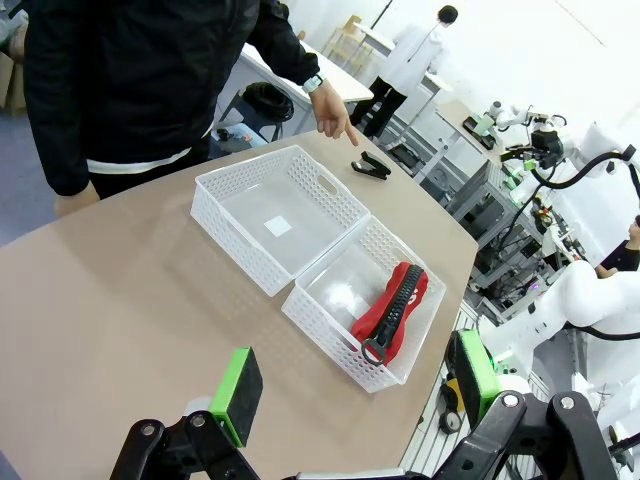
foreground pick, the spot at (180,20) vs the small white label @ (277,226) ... The spot at (180,20).
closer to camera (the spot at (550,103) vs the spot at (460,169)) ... The spot at (550,103).
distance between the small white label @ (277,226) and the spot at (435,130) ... 357 centimeters.
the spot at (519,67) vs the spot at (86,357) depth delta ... 248 centimeters.
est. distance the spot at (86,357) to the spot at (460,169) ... 380 centimeters.
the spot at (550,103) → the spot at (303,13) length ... 280 centimeters.
